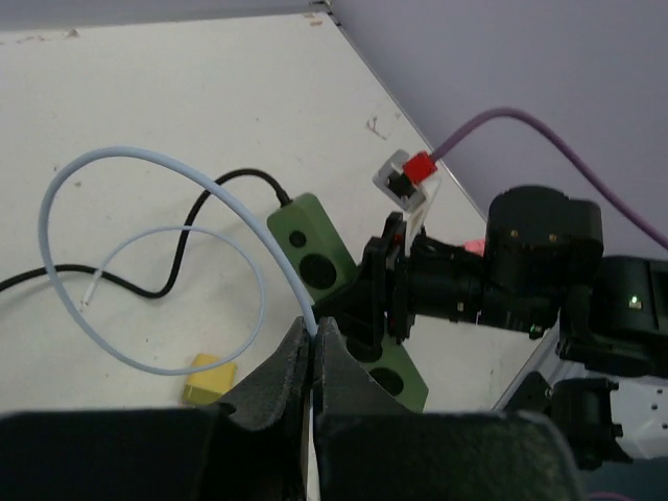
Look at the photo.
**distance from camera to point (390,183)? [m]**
0.303 meters

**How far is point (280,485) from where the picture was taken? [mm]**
54 millimeters

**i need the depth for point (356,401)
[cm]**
7.6 centimeters

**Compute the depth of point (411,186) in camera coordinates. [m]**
0.300 meters

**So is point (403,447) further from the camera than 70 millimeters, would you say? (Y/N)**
N

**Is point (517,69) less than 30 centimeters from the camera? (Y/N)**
N

